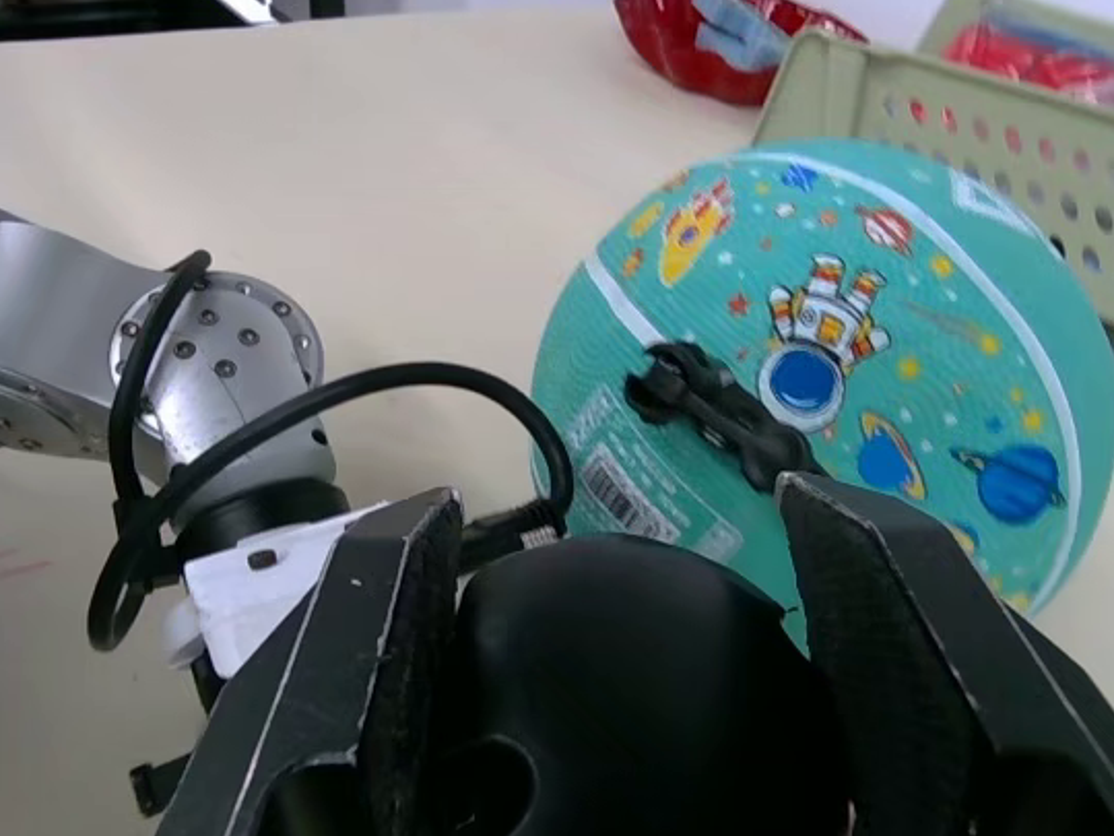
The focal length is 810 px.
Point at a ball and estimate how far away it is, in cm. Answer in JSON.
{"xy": [900, 316], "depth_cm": 19.0}
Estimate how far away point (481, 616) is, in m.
0.08
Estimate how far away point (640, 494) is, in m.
0.21
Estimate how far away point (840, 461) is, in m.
0.19
